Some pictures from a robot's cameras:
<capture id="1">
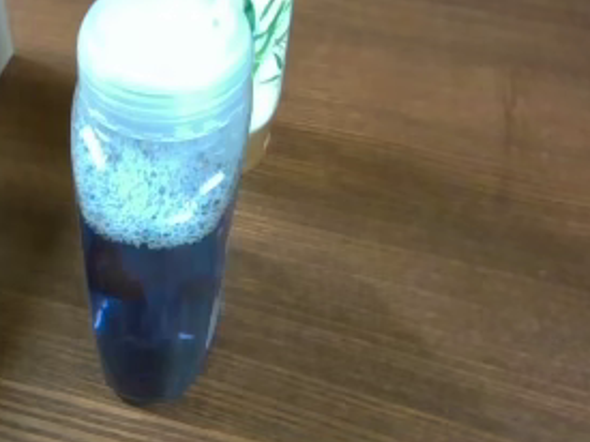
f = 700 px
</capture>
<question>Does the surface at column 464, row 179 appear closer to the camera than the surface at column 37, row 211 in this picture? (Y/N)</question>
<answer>N.</answer>
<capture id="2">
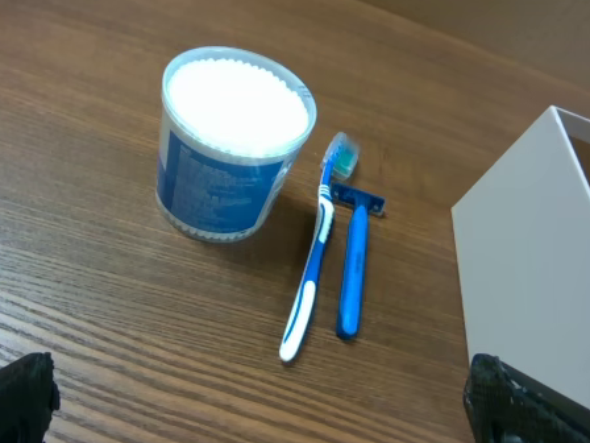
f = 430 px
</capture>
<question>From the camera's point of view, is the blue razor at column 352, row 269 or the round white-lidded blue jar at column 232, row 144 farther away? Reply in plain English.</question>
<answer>The blue razor.</answer>
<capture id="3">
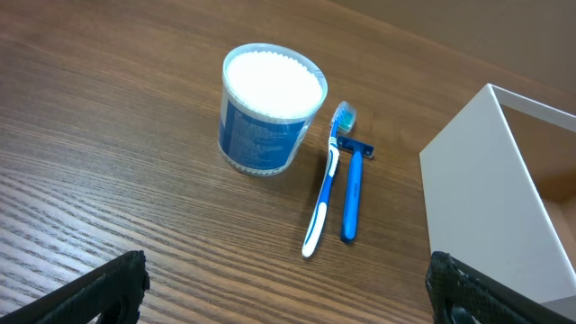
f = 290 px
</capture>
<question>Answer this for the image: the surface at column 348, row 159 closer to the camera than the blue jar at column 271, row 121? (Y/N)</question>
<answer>N.</answer>
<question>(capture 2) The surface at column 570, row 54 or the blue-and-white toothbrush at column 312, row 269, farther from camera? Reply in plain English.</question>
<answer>It would be the surface at column 570, row 54.</answer>
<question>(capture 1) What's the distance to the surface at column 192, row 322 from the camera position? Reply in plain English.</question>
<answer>Somewhere near 7.8 inches.</answer>
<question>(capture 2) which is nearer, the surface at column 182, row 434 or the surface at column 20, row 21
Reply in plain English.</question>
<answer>That's the surface at column 182, row 434.</answer>
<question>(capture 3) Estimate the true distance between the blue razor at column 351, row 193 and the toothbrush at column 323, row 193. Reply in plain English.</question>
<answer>They're about 1.0 inches apart.</answer>
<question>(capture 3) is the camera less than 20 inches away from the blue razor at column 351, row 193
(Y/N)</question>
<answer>Y.</answer>
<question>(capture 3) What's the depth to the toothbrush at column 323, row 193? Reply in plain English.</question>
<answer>About 10.3 inches.</answer>
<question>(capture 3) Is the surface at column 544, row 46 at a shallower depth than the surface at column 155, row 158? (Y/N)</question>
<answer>N.</answer>
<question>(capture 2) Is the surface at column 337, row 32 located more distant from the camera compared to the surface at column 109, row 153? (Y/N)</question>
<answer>Y.</answer>
